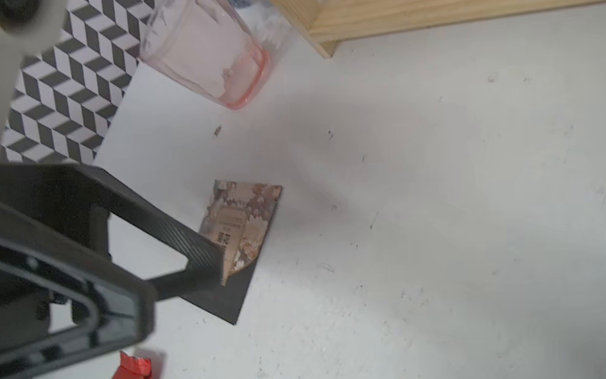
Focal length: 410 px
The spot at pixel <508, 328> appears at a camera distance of 6 inches.
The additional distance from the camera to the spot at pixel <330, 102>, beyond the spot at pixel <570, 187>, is 4 inches.
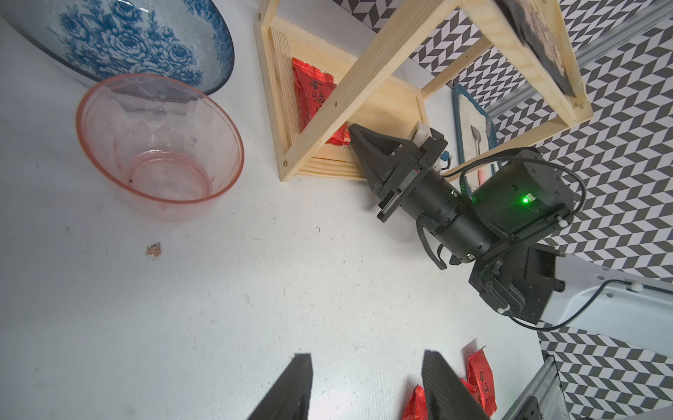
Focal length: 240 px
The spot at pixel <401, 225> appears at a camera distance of 15 inches.
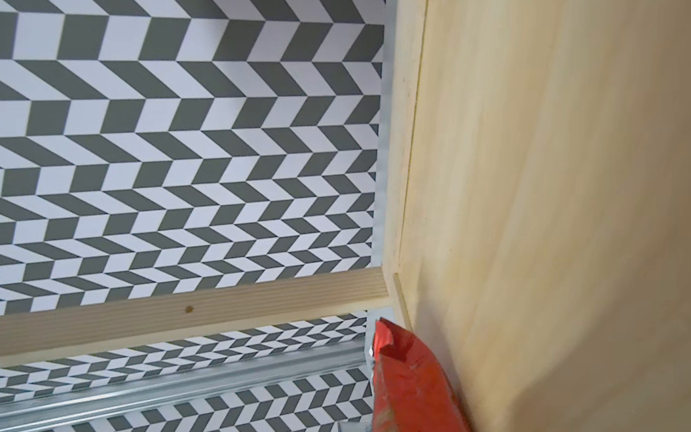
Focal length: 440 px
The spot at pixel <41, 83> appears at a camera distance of 12 inches.
